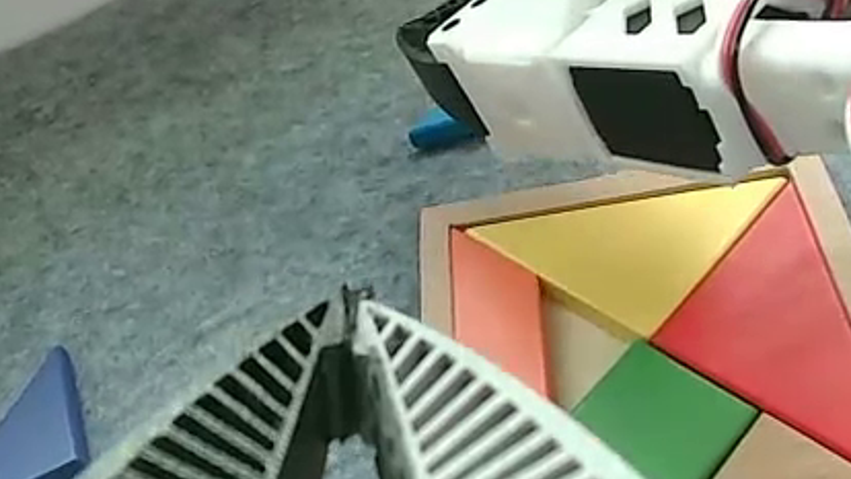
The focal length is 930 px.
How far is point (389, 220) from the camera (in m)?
0.31
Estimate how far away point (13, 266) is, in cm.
34.5
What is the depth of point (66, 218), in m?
0.36
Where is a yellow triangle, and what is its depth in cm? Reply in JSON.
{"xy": [650, 258], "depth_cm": 26.1}
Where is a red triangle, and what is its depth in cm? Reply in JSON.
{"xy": [796, 340], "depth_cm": 23.2}
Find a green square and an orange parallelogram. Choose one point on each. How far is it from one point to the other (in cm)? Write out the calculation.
Green square: at (664, 418), depth ≈ 22.7 cm
Orange parallelogram: at (496, 309), depth ≈ 26.3 cm
Difference across the image ≈ 4.3 cm
Depth difference = 26.3 - 22.7 = 3.6 cm
Total distance = √(difference across the image² + depth difference²) = √(4.3² + 3.6²) = 5.6 cm
